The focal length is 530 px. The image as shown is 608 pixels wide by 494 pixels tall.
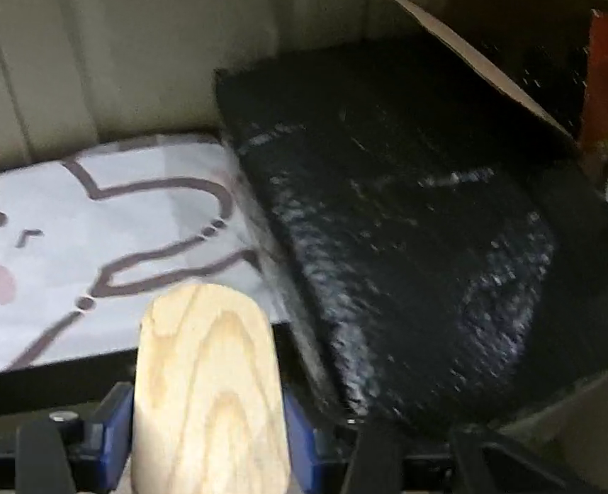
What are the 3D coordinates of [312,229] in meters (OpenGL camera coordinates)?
(0.005, 0.010, -0.327)

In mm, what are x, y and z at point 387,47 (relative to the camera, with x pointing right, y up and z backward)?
(84, 189, -475)

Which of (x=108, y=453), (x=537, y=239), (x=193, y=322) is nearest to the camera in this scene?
(x=108, y=453)

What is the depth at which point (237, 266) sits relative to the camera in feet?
1.311

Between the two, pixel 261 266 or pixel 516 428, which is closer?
pixel 516 428

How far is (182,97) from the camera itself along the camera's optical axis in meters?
0.486

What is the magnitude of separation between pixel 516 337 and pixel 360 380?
93 mm

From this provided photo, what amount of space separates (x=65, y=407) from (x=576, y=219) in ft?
1.158

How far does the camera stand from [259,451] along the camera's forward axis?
0.382 feet

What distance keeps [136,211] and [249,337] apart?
0.321 m

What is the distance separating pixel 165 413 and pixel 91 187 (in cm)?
37.6

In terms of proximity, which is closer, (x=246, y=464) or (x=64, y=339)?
(x=246, y=464)

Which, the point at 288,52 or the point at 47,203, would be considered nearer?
the point at 47,203

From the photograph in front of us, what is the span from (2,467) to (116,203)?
38.5 cm

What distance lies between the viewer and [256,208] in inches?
14.49

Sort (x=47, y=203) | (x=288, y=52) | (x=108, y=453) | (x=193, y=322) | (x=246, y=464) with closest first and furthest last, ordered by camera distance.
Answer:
(x=108, y=453) < (x=246, y=464) < (x=193, y=322) < (x=47, y=203) < (x=288, y=52)

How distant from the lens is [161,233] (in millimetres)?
418

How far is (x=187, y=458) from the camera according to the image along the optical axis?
112mm

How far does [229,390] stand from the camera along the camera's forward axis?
0.128 m

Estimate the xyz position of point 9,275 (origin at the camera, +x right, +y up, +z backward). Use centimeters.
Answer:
(-23.4, -2.2, -37.5)

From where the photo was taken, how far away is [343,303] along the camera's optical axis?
0.292m

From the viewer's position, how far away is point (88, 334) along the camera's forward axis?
1.128ft

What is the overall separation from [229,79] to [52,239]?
0.207m
